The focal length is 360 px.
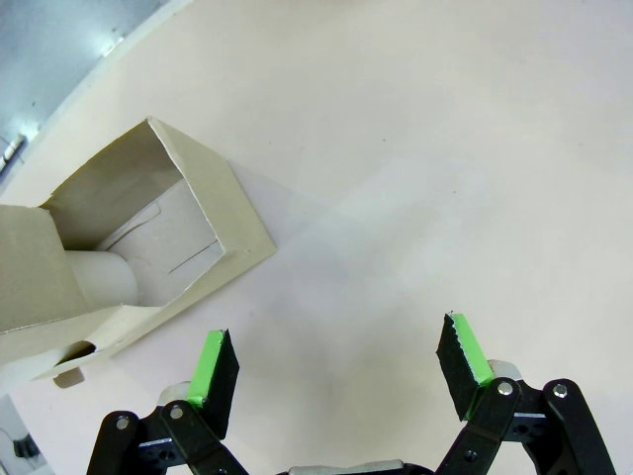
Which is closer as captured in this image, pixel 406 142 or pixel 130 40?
pixel 406 142

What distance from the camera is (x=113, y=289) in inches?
8.87

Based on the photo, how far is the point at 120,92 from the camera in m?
0.275

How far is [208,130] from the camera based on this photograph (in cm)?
25.9

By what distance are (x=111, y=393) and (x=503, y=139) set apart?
1.244 ft

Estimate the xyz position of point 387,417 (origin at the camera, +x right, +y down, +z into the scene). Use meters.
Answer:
(0.050, 0.122, 0.229)

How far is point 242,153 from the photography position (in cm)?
25.4

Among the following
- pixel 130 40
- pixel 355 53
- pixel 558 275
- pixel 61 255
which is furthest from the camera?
pixel 130 40

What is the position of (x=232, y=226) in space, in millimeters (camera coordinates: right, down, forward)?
(-43, -9, 182)

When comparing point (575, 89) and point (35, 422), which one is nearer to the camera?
point (575, 89)

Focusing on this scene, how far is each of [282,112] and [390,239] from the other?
0.121 metres

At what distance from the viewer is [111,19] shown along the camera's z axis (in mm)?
1072

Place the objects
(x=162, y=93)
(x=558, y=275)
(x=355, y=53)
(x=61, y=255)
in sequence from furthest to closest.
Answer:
(x=162, y=93) > (x=355, y=53) > (x=558, y=275) > (x=61, y=255)

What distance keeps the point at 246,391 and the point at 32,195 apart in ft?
0.961

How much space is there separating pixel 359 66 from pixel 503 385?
23.4 centimetres

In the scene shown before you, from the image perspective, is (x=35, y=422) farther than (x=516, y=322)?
Yes

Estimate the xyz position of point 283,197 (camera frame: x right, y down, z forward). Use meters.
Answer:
(-0.023, -0.032, 0.248)

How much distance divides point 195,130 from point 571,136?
0.962 feet

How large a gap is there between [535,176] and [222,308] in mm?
246

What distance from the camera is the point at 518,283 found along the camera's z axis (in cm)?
22.0

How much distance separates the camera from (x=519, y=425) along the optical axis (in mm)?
81

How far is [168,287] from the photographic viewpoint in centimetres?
25.7

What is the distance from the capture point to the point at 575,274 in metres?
0.214
